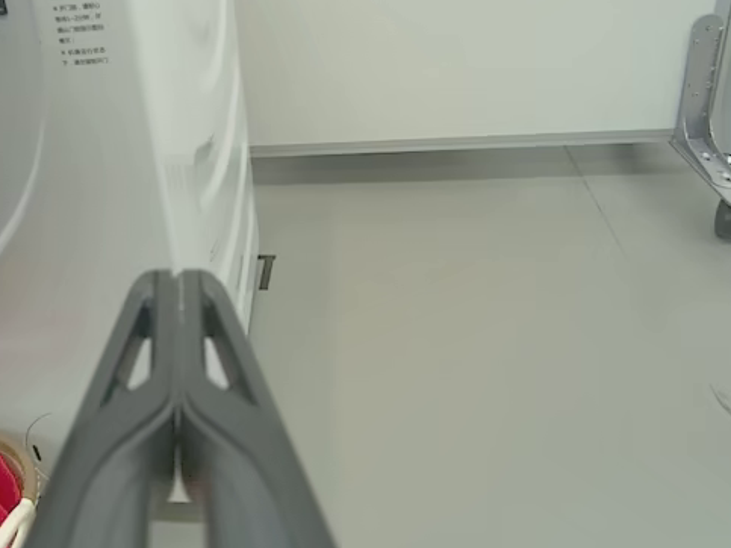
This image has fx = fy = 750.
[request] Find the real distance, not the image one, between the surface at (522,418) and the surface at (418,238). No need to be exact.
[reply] Roughly 358 millimetres.
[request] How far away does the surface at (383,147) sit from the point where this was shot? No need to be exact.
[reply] It's about 1121 millimetres away.
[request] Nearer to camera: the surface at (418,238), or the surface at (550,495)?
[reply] The surface at (550,495) is in front.
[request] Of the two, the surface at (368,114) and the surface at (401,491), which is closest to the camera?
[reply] The surface at (401,491), it seems.
